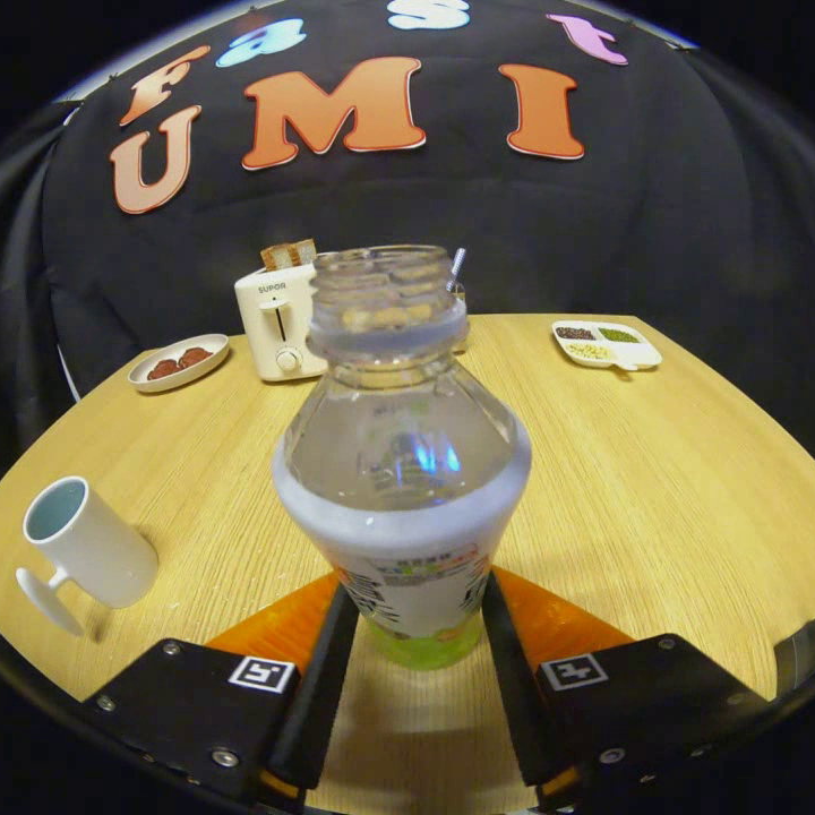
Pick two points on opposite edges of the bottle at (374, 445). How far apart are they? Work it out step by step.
Physical span ≈ 5.6 cm
Endpoints: (288, 427), (526, 479)
Span in pixels = sqrt((526 - 288)^2 + (479 - 427)^2) = 244 px
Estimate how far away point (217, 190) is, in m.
0.501
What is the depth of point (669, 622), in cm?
15.4
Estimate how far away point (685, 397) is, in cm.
35.4
